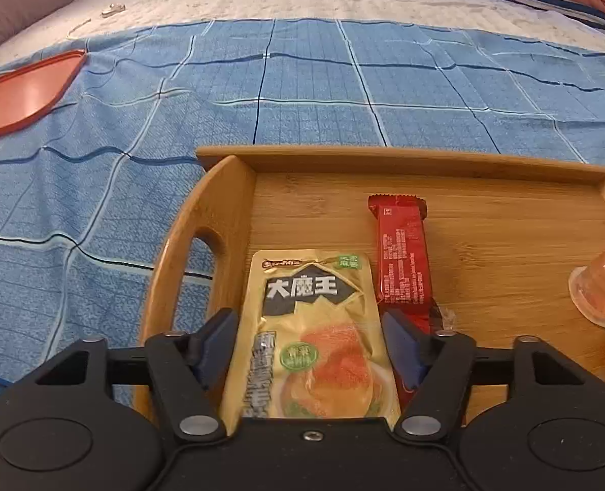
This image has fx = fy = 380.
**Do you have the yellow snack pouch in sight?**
yes

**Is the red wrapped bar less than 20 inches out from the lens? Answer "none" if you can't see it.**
yes

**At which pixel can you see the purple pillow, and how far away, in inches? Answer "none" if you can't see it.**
none

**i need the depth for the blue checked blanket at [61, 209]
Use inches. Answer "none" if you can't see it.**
9.6

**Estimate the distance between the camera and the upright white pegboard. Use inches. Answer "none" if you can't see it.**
none

